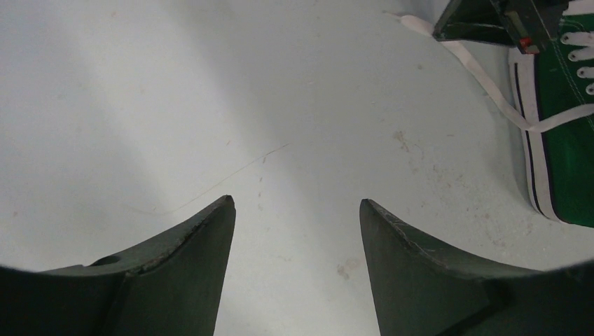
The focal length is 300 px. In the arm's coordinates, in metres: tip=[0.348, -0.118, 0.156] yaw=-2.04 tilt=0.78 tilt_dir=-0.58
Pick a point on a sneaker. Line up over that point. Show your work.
Sneaker: pixel (551, 73)
Going straight down, the gripper lands at: (280, 170)
Error right in the picture ≈ 0.255 m
Error up in the picture ≈ 0.091 m
Picture right, in the arm's axes = (cos(yaw), sin(yaw)) = (cos(-2.04), sin(-2.04)) = (-0.452, -0.892)
Picture up, in the arm's axes = (-sin(yaw), cos(yaw)) = (0.892, -0.452)
Move = error right × picture right + error up × picture up = 0.255 × (-0.452, -0.892) + 0.091 × (0.892, -0.452) = (-0.034, -0.269) m
New position = tip + move = (0.348, -0.118) + (-0.034, -0.269) = (0.314, -0.387) m
Length of the move = √((-0.034)² + (-0.269)²) = 0.271 m
Lined up before moving (within 0.02 m)? 0.271 ≥ 0.02, so no
